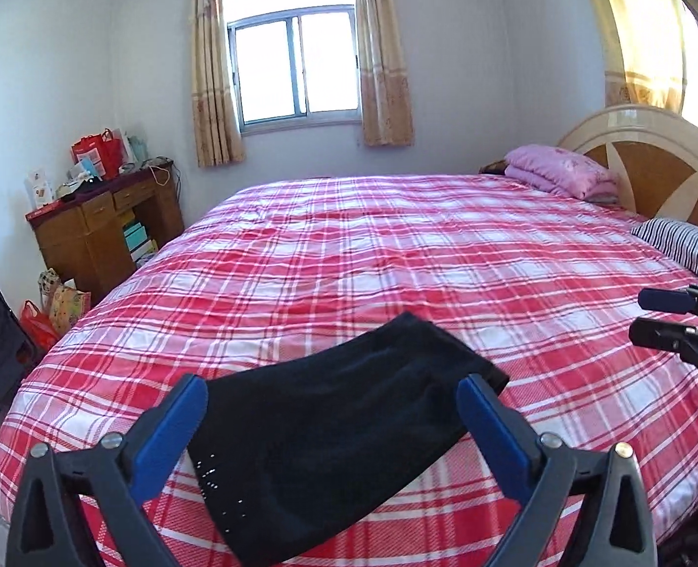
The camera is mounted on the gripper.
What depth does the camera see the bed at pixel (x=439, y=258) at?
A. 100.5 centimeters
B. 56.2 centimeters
B
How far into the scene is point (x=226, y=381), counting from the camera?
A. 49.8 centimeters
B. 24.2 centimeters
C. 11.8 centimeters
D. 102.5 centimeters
B
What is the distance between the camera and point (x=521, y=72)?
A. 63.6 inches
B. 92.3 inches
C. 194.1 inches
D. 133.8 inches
A
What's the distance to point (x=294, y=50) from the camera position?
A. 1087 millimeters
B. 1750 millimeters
B
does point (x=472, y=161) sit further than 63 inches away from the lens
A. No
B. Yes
B
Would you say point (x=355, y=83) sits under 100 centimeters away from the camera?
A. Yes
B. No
B
